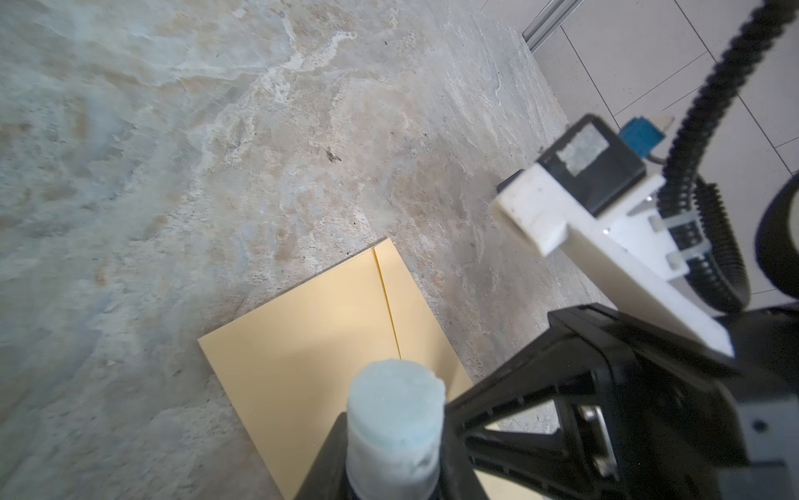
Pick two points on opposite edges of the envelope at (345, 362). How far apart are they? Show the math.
Real size ≈ 10.8 cm
Opposite edges: (242, 420), (432, 314)
Apparent size = √((432 − 242)² + (420 − 314)²) = 218 px
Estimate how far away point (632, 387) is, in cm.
10.2
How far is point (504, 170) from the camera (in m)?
0.298
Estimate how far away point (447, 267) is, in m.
0.197
